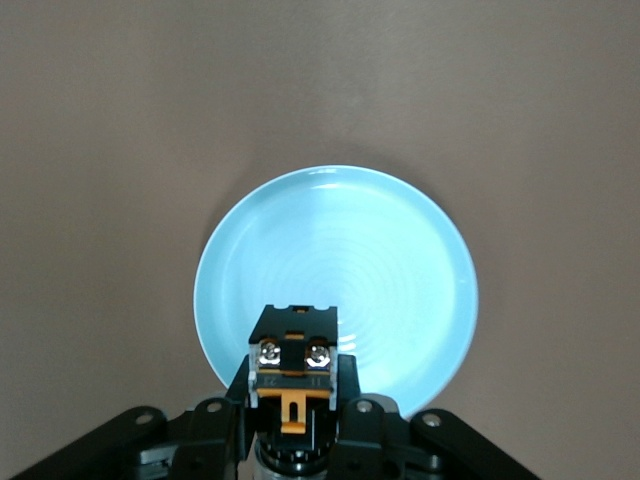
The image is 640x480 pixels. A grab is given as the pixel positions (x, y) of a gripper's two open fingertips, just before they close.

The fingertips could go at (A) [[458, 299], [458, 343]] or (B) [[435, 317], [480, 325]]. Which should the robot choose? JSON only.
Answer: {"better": "B", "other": "too_narrow"}

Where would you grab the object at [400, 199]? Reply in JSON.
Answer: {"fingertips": [[433, 276], [487, 271]]}

